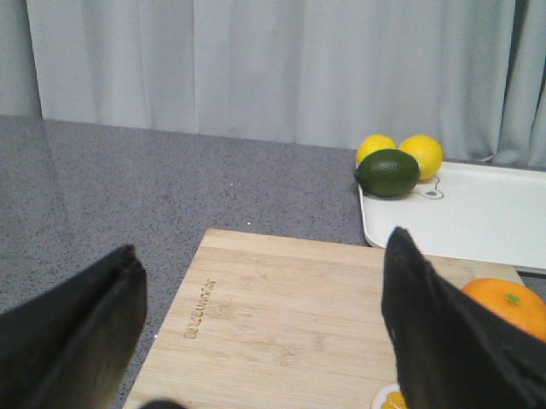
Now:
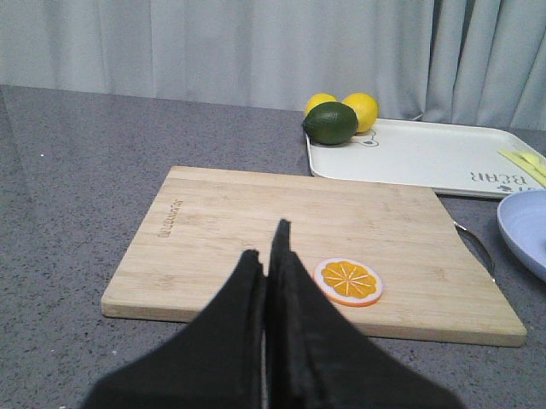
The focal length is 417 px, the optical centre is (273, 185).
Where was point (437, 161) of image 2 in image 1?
[516, 221]
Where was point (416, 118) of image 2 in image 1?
[486, 160]
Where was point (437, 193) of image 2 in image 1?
[520, 273]
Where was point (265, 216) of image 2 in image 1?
[311, 308]
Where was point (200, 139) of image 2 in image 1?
[240, 187]
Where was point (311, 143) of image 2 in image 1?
[364, 194]
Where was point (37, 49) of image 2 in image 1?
[79, 83]
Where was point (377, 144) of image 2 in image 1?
[442, 196]
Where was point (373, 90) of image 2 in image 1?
[436, 127]
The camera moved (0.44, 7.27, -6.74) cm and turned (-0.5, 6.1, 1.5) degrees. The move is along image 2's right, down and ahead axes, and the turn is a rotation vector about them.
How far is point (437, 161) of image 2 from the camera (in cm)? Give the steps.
Match in image 1: (516, 221)
Lens distortion: small
With the camera's turn undone = (516, 221) rotated by (0.5, -6.1, -1.5) degrees = (460, 210)
Parallax in y = 210 - 161 = 49 px
Pixels from centre = 210 - 185 = 25 px
Depth = (focal length * move down - pixels from centre * move ahead) / parallax = (417 * 7.27 - 25 * (-6.74)) / 49 = (3031.59 - (-168.5)) / 49 = 3200.09 / 49 = 65.3 cm
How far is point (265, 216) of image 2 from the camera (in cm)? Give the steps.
Match in image 1: (311, 308)
Lens distortion: small
With the camera's turn undone = (311, 308) rotated by (0.5, -6.1, -1.5) degrees = (270, 303)
Parallax in y = 303 - 216 = 87 px
Pixels from centre = 303 - 185 = 118 px
Depth = (focal length * move down - pixels from centre * move ahead) / parallax = (417 * 7.27 - 118 * (-6.74)) / 87 = (3031.59 - (-795.32)) / 87 = 3826.91 / 87 = 44.0 cm
